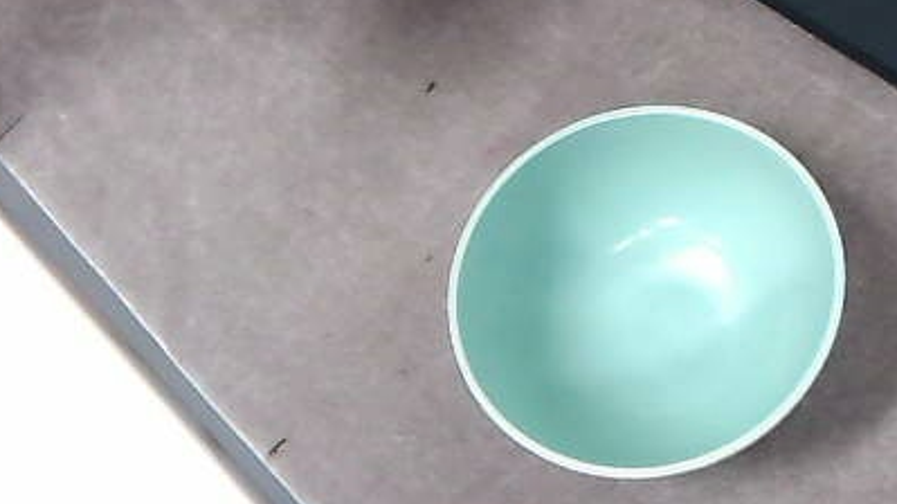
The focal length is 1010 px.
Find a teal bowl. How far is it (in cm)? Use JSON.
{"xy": [648, 295], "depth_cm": 36.0}
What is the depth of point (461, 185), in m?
0.400
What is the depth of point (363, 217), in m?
0.408
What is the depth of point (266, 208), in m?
0.422
